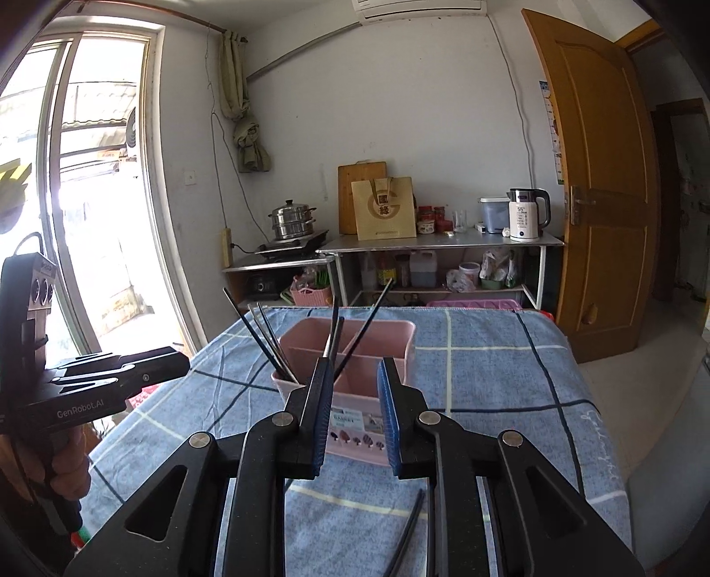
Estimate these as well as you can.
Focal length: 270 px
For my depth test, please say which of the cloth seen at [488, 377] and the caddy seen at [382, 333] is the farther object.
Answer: cloth
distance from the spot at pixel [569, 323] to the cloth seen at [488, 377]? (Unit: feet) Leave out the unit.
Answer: 3.9
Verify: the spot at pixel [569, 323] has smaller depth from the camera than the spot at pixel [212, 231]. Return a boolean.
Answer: True
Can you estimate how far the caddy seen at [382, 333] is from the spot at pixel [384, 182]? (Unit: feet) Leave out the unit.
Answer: 3.8
